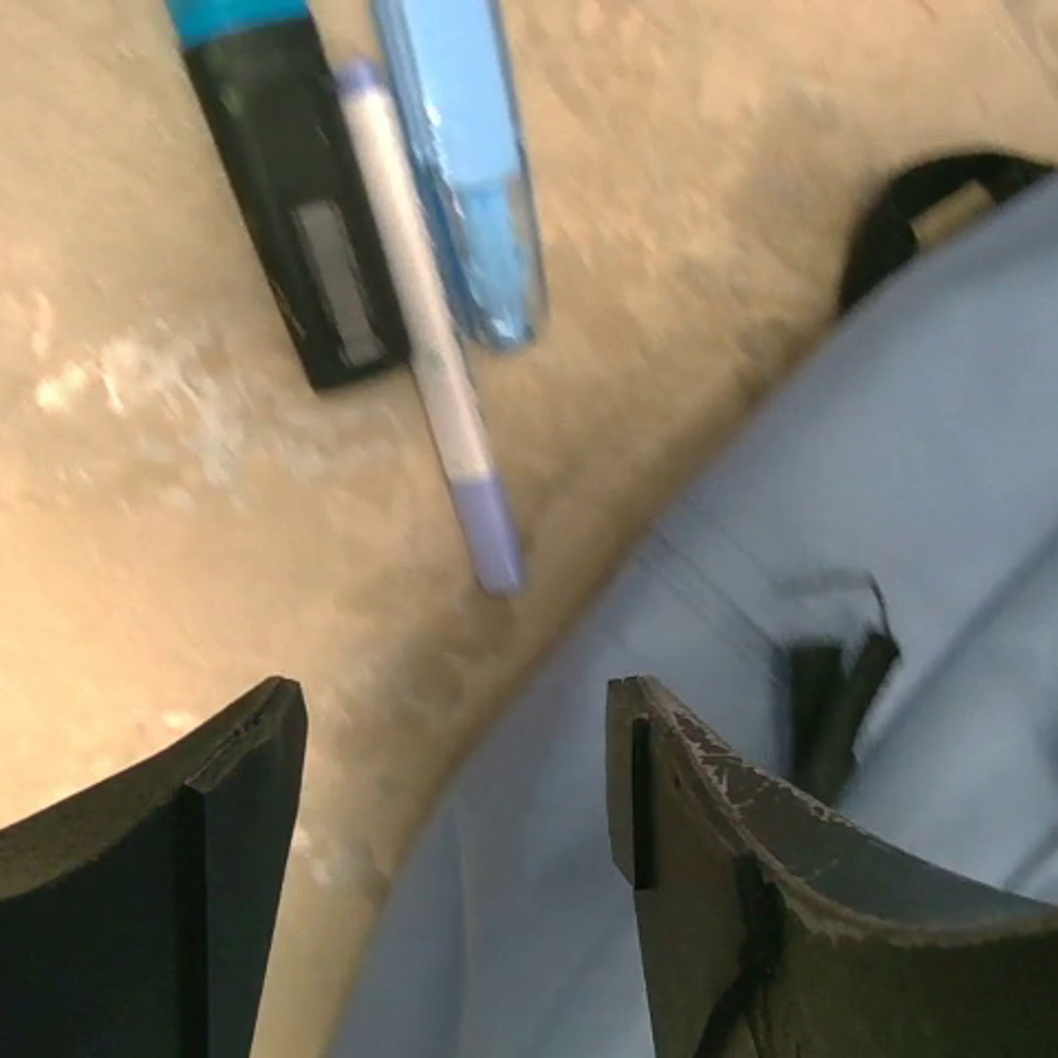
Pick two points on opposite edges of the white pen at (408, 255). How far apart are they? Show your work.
True span ~ 12.4 cm
Endpoints: (353, 62), (506, 594)
Span in the image = sqrt((506 - 353)**2 + (594 - 62)**2) = 554 px
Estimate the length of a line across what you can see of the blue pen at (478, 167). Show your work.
True span ~ 2.5 cm
Endpoints: (417, 180), (527, 158)
Span in the image = sqrt((527 - 417)**2 + (180 - 158)**2) = 112 px
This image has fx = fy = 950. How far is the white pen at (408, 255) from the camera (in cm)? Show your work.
Distance = focal length * true span / span in the image = 950 * 12.4 / 554 = 21.3 cm
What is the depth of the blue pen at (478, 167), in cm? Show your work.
Distance = focal length * true span / span in the image = 950 * 2.5 / 112 = 21.2 cm
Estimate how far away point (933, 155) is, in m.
0.259
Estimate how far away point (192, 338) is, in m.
0.203
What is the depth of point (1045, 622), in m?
0.191
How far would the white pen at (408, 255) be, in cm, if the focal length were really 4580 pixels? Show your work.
Distance = focal length * true span / span in the image = 4580 * 12.4 / 554 = 102.5 cm
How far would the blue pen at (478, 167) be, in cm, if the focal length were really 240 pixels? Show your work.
Distance = focal length * true span / span in the image = 240 * 2.5 / 112 = 5.4 cm
